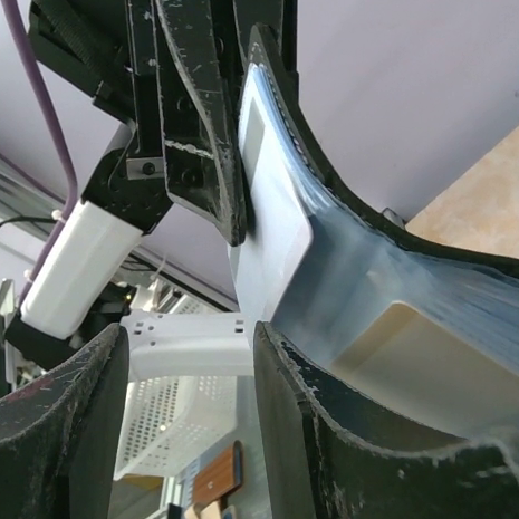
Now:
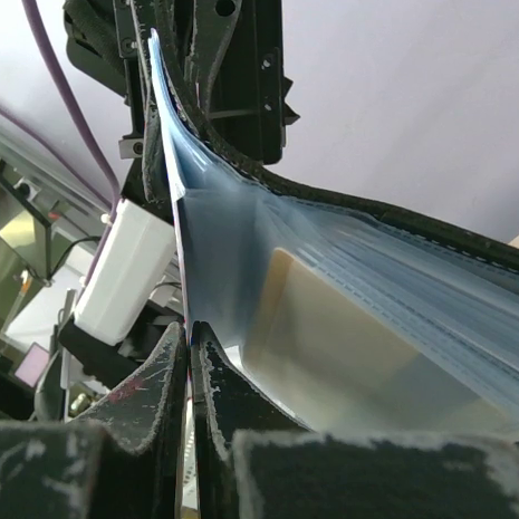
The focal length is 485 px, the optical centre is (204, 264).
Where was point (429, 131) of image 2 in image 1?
[353, 101]
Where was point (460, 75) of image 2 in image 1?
[381, 46]
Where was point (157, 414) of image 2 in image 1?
on the gripper
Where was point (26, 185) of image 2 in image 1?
out of view
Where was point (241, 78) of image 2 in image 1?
moved
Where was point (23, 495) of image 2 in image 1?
on the gripper
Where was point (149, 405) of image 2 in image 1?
on the gripper
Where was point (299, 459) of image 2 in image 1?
on the gripper
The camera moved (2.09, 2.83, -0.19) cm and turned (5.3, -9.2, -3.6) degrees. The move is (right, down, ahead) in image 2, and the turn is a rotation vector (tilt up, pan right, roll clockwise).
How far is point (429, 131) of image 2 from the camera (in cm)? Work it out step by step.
Match in image 1: (353, 101)
Lens distortion: small
Without the rotation = (353, 101) rotated by (-5.3, 9.2, 3.6) degrees = (447, 153)
Disparity in y = 153 - 131 = 22 px
Pixels from centre = 153 - 264 = -111 px
Depth = (focal length * move down - pixels from centre * move ahead) / disparity = (485 * 2.83 - (-111) * (-0.19)) / 22 = (1372.55 - 21.09) / 22 = 1351.46 / 22 = 61.4 cm
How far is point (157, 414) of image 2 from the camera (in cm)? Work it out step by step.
Match in image 1: it moves with the camera, so can't triangulate
Depth: about 7.9 cm
